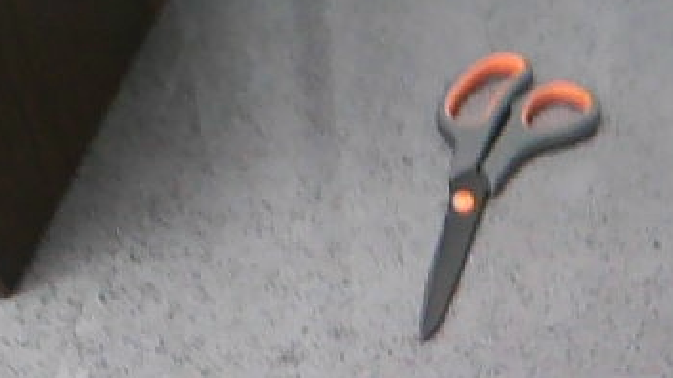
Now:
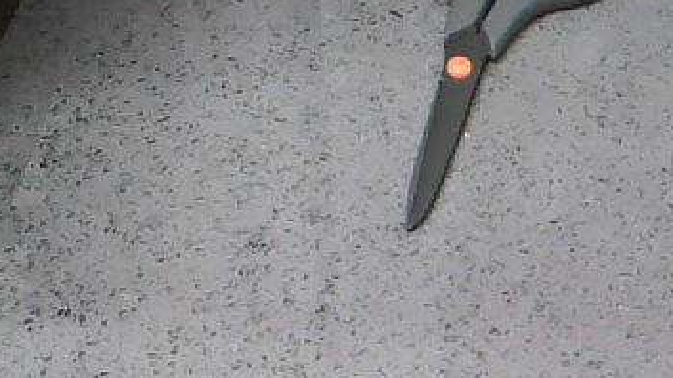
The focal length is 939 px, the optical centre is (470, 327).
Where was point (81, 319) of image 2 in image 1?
out of view
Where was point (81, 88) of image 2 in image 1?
[135, 232]
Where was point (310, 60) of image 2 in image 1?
[334, 201]
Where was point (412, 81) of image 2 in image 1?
[422, 214]
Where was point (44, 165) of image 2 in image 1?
[103, 297]
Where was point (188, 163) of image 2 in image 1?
[227, 291]
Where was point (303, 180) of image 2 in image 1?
[328, 301]
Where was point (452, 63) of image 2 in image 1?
[456, 199]
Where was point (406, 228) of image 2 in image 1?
[419, 339]
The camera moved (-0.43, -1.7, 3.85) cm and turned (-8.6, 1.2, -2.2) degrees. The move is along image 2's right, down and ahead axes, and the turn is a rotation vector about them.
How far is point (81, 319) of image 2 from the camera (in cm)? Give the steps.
Same point in image 1: out of view, so can't triangulate
Depth ≈ 29.7 cm
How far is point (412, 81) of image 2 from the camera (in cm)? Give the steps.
Same point in image 1: (422, 214)
Lens distortion: small
Without the rotation = (422, 214) rotated by (8.6, -1.2, 2.2) degrees = (408, 65)
Parallax in y = 65 − 81 = -16 px
Pixels from centre = 65 − 327 = -262 px
Depth = (focal length × move down − pixels from centre × move ahead) / parallax = (939 × (-1.7) − (-262) × 3.85) / (-16) = (-1596.3 − (-1008.7)) / (-16) = -587.6 / (-16) = 36.7 cm
